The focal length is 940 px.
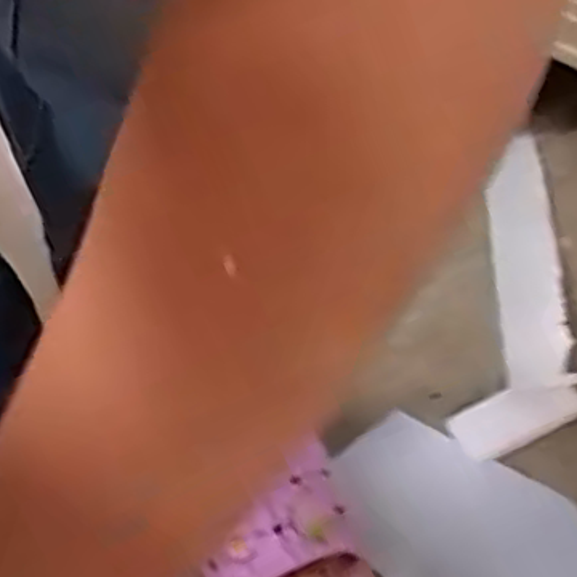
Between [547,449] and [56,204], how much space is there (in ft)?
1.160

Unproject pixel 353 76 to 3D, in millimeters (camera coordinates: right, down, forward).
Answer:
(10, -33, 145)

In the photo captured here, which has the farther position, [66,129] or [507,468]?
[507,468]

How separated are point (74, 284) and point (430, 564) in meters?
0.444

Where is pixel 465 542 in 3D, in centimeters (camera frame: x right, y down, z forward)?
(11.3, 16.2, 59.0)

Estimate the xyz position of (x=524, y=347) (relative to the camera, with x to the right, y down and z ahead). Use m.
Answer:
(0.170, 0.042, 0.663)

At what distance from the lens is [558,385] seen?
0.644m

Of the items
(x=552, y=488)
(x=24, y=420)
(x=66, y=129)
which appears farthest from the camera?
(x=552, y=488)

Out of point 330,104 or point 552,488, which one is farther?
point 552,488

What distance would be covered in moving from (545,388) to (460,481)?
0.091 meters

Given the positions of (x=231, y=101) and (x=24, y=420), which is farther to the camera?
(x=24, y=420)

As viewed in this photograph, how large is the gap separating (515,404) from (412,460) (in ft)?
0.274

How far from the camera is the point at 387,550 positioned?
598 millimetres

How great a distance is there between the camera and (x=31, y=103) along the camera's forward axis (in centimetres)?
45.3

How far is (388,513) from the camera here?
2.026ft

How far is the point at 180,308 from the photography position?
0.566 ft

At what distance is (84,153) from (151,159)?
283 mm

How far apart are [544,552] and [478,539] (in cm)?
4.2

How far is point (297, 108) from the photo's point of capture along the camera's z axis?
15.2 centimetres

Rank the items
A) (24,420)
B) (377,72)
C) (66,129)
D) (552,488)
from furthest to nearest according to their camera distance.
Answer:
(552,488) > (66,129) > (24,420) > (377,72)

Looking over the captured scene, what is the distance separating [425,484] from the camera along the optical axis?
62.6 cm

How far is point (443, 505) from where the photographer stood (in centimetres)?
61.2

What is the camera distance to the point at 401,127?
0.151m
